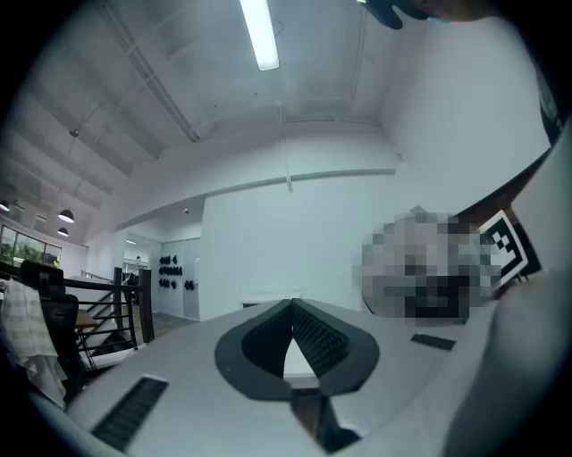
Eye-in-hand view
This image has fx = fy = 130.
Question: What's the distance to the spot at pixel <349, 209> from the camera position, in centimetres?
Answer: It's roughly 120 cm from the lens.

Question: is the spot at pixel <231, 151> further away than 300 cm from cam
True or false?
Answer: False.

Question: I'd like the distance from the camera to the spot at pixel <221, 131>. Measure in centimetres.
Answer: Roughly 174 cm from the viewpoint.

